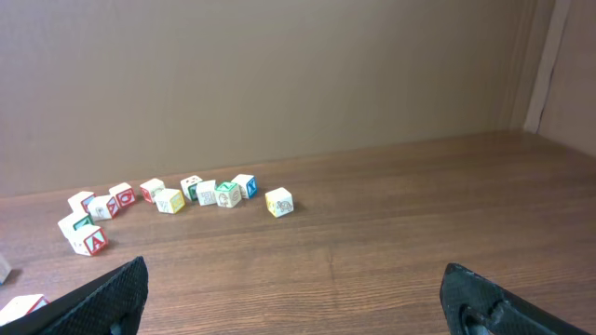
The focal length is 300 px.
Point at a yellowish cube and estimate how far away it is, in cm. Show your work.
Position in the image: (278, 202)
Opposite edges: (267, 206), (293, 197)
Apparent size = sqrt((293 - 267)^2 + (206 - 197)^2) = 28 px
Real size ≈ 4.0 cm
Distance from the camera = focal length * real size / apparent size = 300 * 4.0 / 28 = 42.9 cm
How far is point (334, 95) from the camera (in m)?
0.595
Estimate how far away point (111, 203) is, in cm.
50.2
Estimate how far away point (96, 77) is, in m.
0.542
